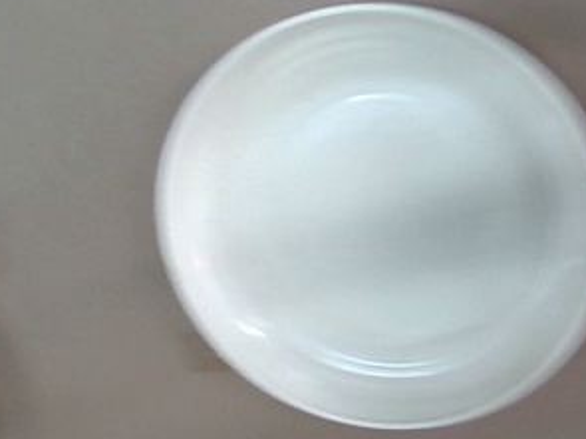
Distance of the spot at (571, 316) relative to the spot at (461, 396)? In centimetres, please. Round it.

7 centimetres

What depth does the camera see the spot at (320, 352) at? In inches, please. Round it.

15 inches

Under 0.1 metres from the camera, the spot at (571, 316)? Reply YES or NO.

NO

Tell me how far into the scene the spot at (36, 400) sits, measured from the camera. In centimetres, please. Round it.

45 centimetres

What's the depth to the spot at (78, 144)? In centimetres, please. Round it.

39 centimetres

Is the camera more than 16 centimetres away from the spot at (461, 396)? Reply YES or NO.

YES

